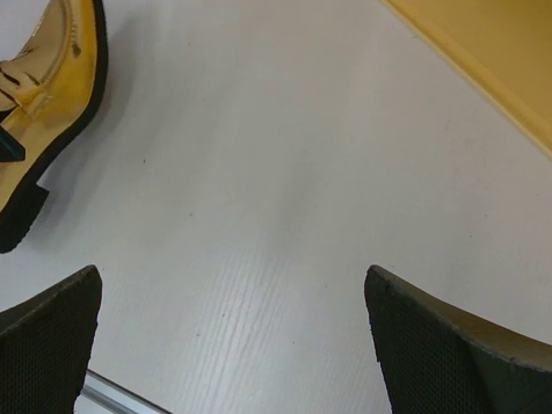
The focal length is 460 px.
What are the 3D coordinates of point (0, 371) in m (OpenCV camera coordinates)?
(-0.052, 0.031, 0.081)

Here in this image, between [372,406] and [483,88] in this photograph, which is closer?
[372,406]

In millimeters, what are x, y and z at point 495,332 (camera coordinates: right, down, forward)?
(44, 25, 94)

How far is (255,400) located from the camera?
1.182 feet

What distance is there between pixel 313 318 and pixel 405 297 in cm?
25.9

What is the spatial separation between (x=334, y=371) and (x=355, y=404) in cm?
2.7

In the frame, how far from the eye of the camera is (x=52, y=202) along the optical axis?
47.5 centimetres

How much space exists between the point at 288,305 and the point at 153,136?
0.731 ft

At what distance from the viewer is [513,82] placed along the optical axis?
373mm

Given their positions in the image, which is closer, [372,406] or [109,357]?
[372,406]

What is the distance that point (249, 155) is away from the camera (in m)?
0.42

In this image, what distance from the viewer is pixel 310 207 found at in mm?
393

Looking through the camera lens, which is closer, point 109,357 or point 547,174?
point 547,174

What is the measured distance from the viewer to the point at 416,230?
36.4cm

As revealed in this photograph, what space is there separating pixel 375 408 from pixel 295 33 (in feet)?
1.12

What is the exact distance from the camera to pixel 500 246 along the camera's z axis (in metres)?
0.34

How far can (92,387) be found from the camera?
0.40 meters
